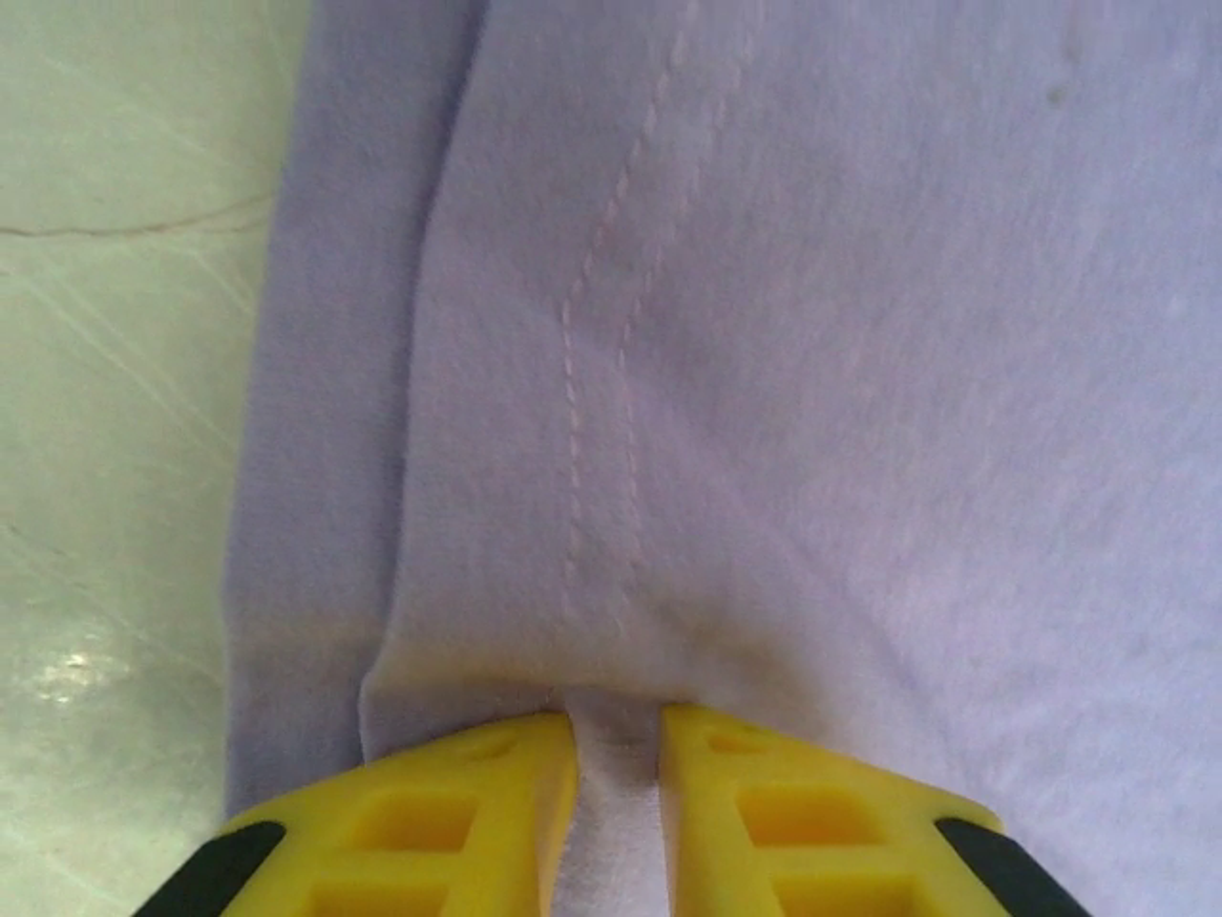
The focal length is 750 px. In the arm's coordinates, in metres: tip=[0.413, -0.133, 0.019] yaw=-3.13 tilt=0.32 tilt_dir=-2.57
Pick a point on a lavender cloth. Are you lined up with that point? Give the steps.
Lavender cloth: pixel (745, 358)
Where the gripper would land: (606, 744)
Error right in the image ~ 0.015 m
Error up in the image ~ 0.048 m
Image right, in the arm's axes = (cos(yaw), sin(yaw)) = (cos(-3.13), sin(-3.13)) = (-1.000, -0.012)
Image up, in the arm's axes = (-sin(yaw), cos(yaw)) = (0.012, -1.000)
Move = error right * image right + error up * image up = 0.015 * (-1.000, -0.012) + 0.048 * (0.012, -1.000) = (-0.014, -0.048) m
Target = tip + move = (0.413, -0.133) + (-0.014, -0.048) = (0.399, -0.181) m
Distance to move = sqrt((-0.014)**2 + (-0.048)**2) = 0.050 m
Lined up (within 0.02 m)? 0.050 >= 0.02, so no
